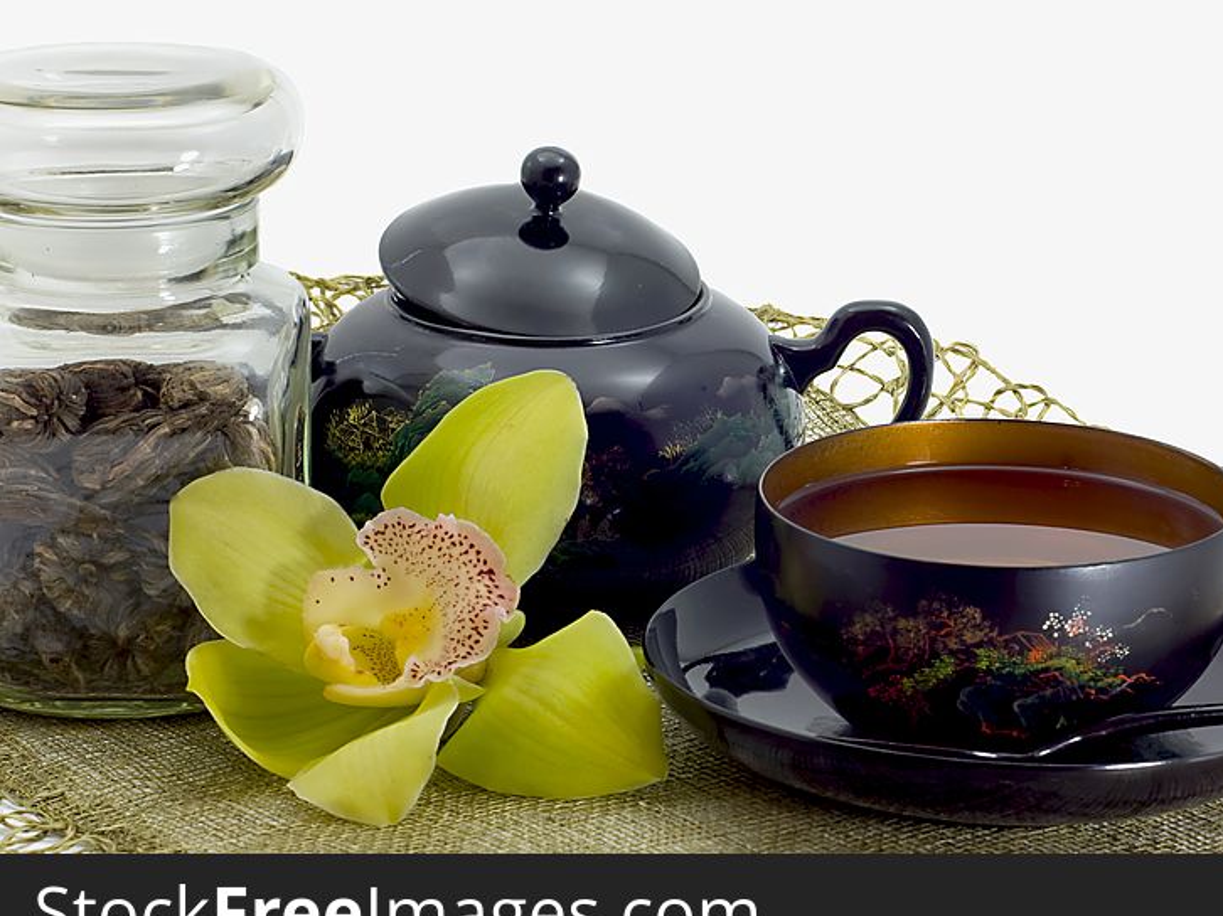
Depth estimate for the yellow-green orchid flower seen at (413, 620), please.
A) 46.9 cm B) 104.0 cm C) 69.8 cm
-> C
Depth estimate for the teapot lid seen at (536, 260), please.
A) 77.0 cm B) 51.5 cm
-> A
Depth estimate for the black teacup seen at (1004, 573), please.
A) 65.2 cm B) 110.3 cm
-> A
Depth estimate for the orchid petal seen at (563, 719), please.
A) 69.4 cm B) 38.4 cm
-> A
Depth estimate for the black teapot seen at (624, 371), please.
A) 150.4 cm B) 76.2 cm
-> B
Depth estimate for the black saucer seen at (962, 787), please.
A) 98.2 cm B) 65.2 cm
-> B
